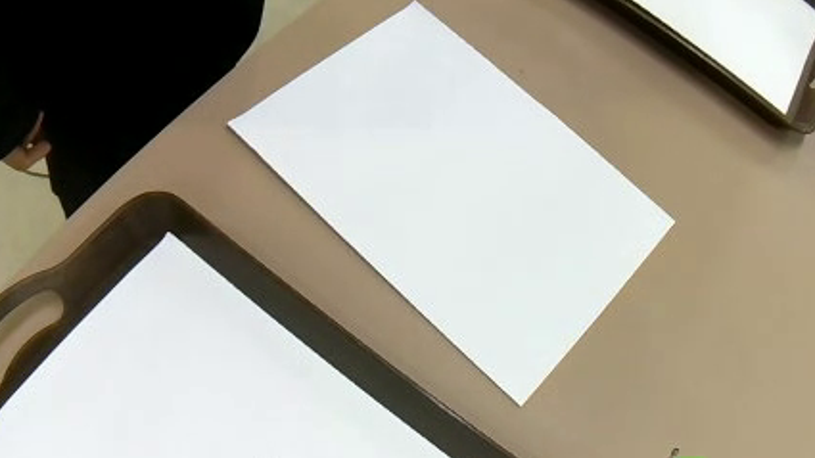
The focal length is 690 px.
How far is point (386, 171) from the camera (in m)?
0.504
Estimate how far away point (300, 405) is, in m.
0.421
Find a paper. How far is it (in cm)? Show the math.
Location: (509, 232)
Edges: (324, 61), (597, 314)
Size in pixels = √((597 − 324)² + (314 − 61)²) = 372 px
True size ≈ 28.9 cm
Depth = focal length × true size ÷ size in pixels = 690 × 28.9 ÷ 372 = 53.6 cm
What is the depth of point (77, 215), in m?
0.438
